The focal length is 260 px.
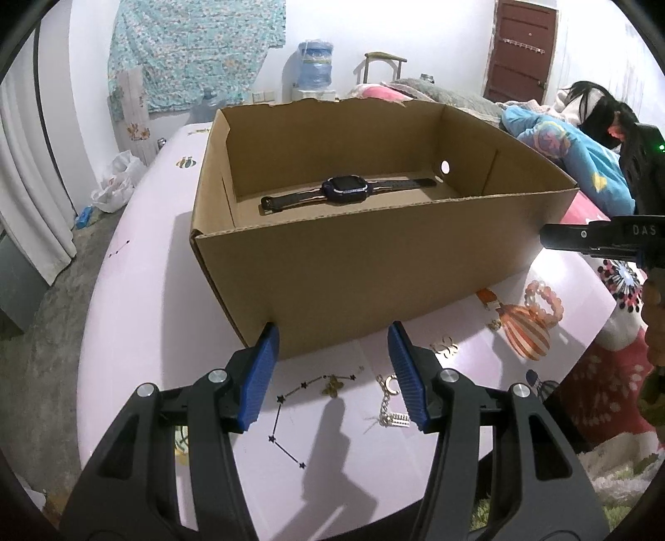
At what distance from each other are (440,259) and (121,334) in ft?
0.81

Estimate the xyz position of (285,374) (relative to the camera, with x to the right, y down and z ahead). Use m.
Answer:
(-0.032, 0.071, 0.155)

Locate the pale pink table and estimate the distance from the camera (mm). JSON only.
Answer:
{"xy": [158, 291], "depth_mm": 189}

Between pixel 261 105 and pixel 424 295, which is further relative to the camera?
pixel 261 105

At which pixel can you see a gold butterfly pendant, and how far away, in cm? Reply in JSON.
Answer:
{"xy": [332, 384], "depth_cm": 15.2}

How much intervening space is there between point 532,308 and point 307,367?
0.711ft

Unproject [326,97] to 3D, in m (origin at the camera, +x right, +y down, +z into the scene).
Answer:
(-0.058, -1.240, 1.592)

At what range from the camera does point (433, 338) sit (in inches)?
6.98

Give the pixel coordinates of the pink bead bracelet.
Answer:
(545,300)

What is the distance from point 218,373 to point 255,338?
0.05 meters

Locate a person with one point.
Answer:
[599, 108]

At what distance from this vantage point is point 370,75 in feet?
5.66

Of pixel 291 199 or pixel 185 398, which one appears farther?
pixel 291 199

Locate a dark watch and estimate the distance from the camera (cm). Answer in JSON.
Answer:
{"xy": [347, 191], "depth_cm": 27.7}

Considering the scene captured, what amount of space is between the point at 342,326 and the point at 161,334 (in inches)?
5.59

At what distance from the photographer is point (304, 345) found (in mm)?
154

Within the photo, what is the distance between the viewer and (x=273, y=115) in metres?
0.23

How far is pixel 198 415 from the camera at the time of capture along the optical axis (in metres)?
0.06

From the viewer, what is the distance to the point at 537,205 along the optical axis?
0.416 feet

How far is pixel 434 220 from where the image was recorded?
10.4 cm

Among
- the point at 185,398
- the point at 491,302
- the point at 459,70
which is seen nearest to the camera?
the point at 185,398

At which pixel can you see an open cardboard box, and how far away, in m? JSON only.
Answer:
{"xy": [332, 266], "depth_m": 0.106}

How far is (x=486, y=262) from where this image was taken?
0.16 m
